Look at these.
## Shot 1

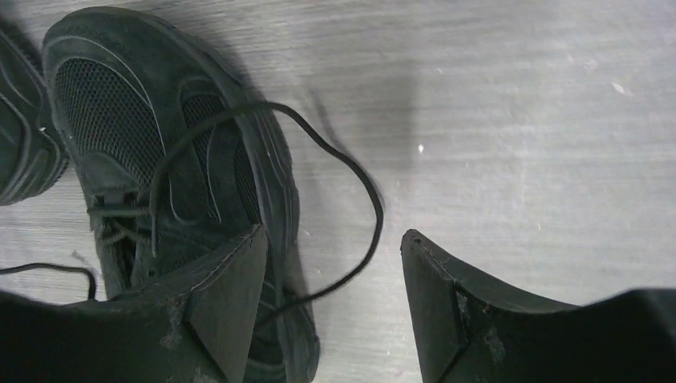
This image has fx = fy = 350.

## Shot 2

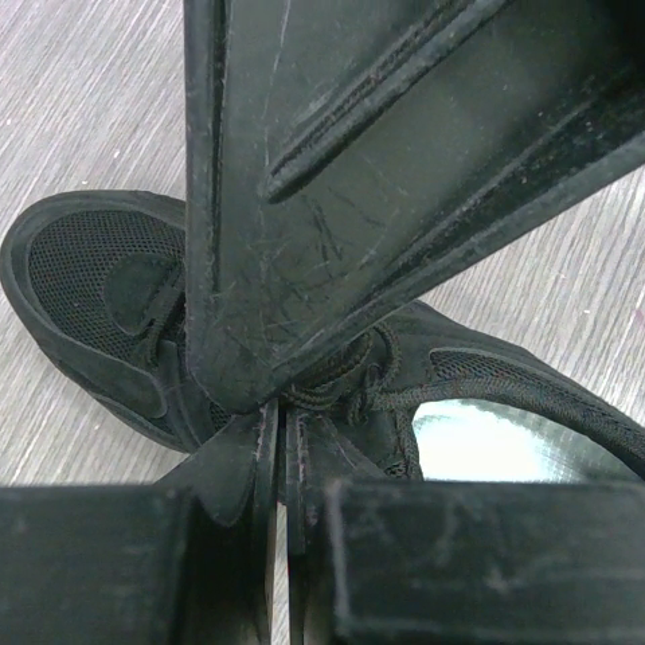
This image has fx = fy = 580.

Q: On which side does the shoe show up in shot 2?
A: Left
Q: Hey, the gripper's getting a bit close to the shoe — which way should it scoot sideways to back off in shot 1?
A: Right
